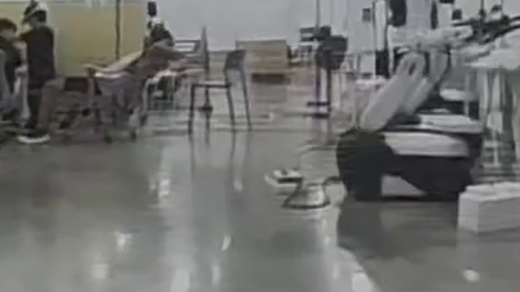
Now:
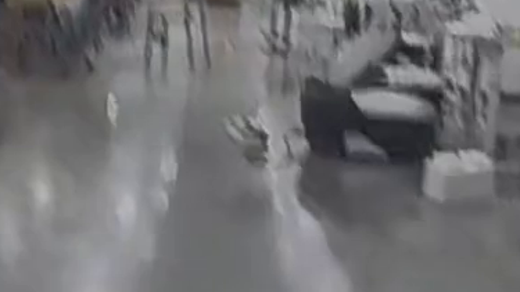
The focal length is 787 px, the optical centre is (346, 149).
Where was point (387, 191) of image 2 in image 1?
[425, 227]
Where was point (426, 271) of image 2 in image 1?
[462, 290]
